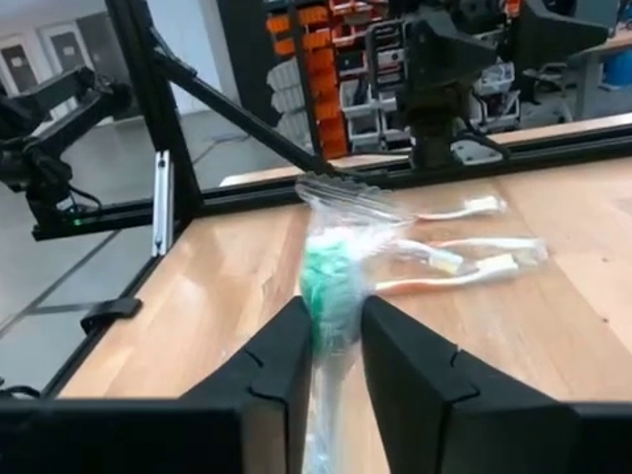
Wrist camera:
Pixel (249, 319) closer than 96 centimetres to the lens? Yep.
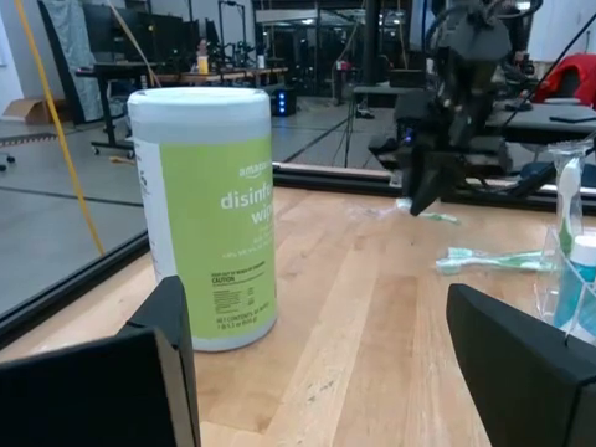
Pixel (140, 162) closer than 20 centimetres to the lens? Nope.
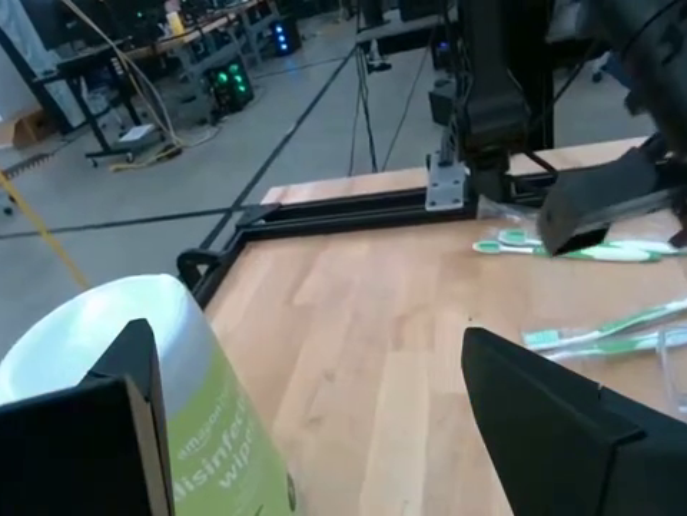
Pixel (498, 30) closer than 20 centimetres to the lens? Nope.
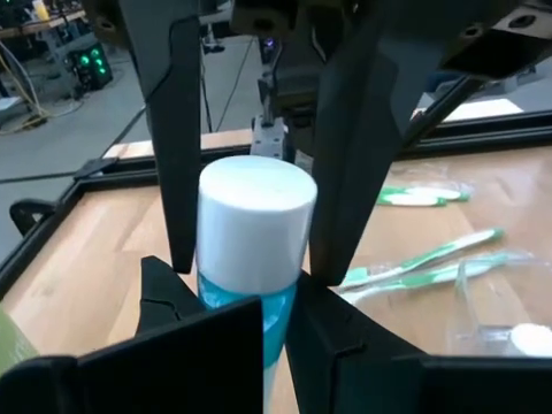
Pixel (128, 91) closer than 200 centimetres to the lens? Nope.
